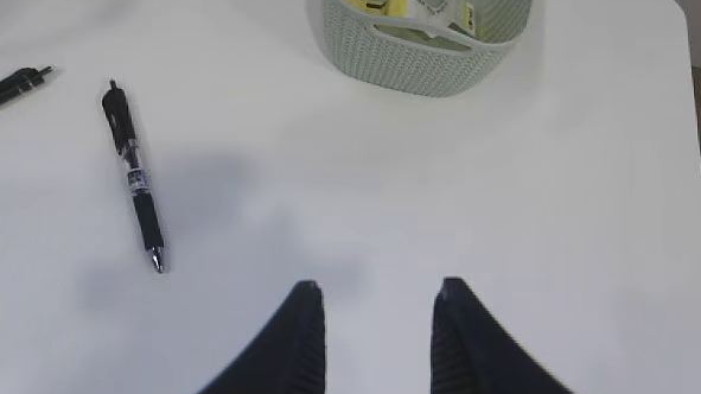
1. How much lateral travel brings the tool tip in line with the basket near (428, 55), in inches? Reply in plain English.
The side offset from the fingertips to the basket near (428, 55) works out to 1.7 in right.
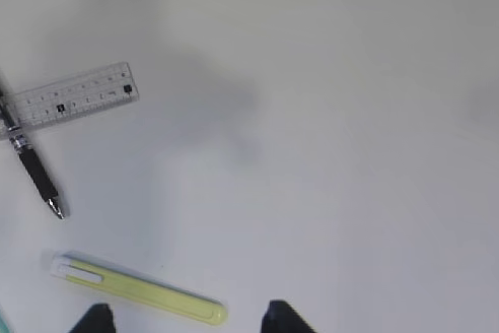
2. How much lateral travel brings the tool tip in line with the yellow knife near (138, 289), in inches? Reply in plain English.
The side offset from the fingertips to the yellow knife near (138, 289) works out to 1.2 in left.
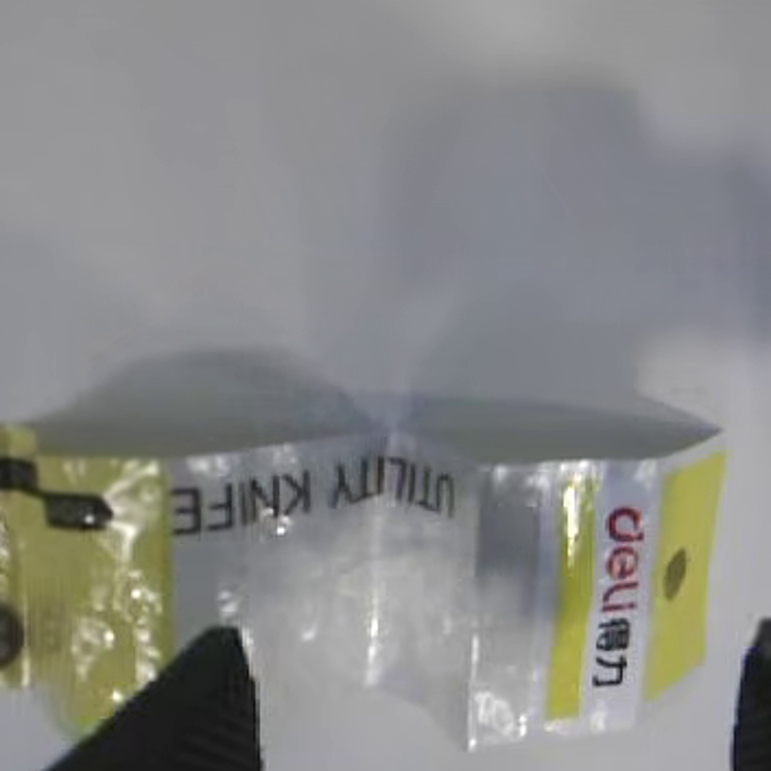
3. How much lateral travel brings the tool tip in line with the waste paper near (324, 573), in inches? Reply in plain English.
The side offset from the fingertips to the waste paper near (324, 573) works out to 0.9 in left.
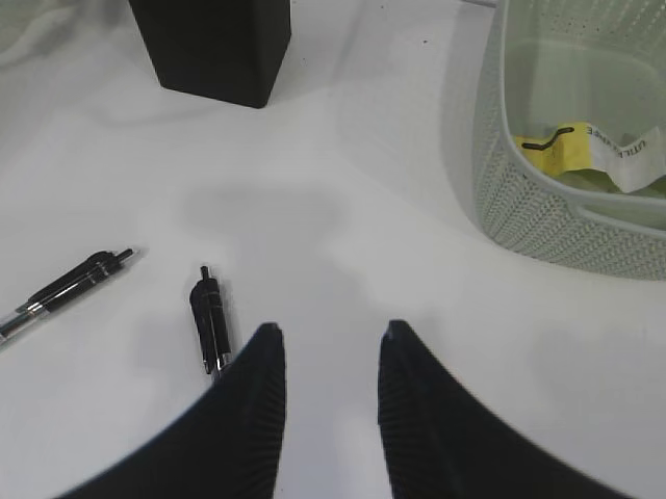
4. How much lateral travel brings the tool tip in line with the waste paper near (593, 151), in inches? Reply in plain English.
The side offset from the fingertips to the waste paper near (593, 151) works out to 6.2 in right.
